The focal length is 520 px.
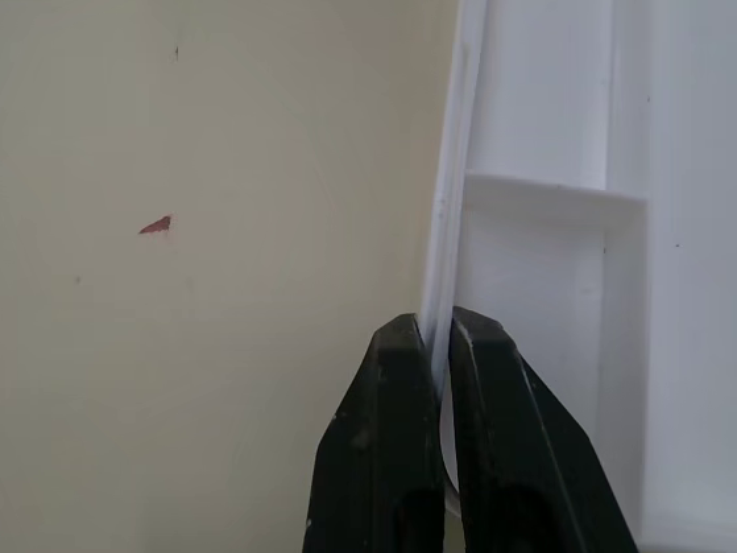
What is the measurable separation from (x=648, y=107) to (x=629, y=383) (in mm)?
66

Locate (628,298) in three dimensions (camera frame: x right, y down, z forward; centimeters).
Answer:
(5.7, 0.5, 11.1)

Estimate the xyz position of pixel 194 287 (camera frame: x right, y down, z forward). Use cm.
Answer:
(-4.3, 0.3, 12.9)

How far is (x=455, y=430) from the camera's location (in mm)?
77

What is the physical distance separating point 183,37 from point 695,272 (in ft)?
0.482

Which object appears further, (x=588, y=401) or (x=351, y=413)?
(x=588, y=401)

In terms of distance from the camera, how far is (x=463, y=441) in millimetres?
72

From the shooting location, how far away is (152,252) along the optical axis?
0.132 m

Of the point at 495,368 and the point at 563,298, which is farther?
the point at 563,298

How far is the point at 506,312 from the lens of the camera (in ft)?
0.361

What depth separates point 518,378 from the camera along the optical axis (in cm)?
7.1

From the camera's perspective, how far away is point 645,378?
0.350 ft

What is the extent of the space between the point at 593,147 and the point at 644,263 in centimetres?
2.9

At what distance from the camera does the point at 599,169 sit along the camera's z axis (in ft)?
0.384

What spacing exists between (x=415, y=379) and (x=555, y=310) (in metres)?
0.054

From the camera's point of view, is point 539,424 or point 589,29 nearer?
point 539,424

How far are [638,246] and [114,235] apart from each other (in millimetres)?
127

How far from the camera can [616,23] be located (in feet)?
0.419

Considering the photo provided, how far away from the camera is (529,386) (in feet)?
0.233

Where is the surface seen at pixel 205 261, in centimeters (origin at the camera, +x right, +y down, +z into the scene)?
(-4.1, -0.4, 13.1)

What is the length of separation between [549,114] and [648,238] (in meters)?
0.036
